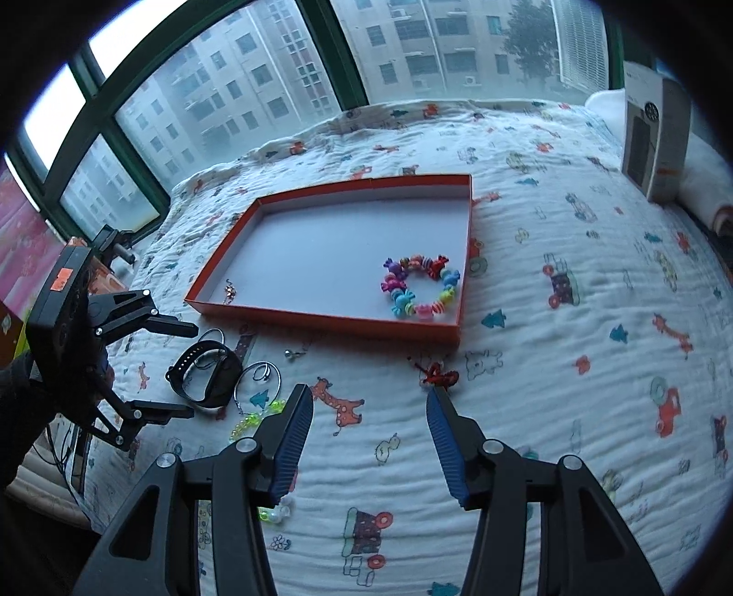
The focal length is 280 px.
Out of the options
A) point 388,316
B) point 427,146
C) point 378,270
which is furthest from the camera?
point 427,146

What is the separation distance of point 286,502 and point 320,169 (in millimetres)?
455

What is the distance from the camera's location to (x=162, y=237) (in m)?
0.52

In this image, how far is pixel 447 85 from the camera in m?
0.40

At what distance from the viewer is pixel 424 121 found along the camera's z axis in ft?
1.39

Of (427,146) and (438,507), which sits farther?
(427,146)

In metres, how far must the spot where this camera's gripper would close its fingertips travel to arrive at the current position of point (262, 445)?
0.06

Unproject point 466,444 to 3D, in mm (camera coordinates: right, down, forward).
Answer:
(30, 39, 76)

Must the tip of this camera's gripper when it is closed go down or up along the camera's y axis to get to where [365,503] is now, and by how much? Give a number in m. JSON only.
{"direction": "down", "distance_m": 0.080}

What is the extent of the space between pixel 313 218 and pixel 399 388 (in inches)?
9.71

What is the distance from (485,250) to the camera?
0.766 feet

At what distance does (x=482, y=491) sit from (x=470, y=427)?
2.6 centimetres

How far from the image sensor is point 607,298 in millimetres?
168

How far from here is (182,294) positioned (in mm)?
353

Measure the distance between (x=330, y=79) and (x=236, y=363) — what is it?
52.9 cm

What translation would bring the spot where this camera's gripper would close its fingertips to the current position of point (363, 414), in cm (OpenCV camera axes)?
(-0.4, 3.0, 5.6)

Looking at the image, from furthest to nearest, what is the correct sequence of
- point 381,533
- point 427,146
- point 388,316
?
point 427,146, point 388,316, point 381,533

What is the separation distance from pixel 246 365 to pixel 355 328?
0.11 m

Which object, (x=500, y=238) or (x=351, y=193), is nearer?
(x=500, y=238)

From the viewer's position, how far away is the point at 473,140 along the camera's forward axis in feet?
1.15

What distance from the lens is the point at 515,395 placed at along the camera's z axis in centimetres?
16.0

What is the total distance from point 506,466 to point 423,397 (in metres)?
0.12

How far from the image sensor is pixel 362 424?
0.18 metres

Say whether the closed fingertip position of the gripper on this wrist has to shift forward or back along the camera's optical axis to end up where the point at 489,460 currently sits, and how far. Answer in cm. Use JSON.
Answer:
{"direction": "back", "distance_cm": 6.0}

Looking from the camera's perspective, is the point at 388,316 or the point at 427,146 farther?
the point at 427,146

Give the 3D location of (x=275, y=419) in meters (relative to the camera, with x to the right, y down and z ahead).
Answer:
(-0.032, 0.036, 0.090)

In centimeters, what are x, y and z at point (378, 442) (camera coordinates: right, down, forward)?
(0.7, 8.2, 17.1)
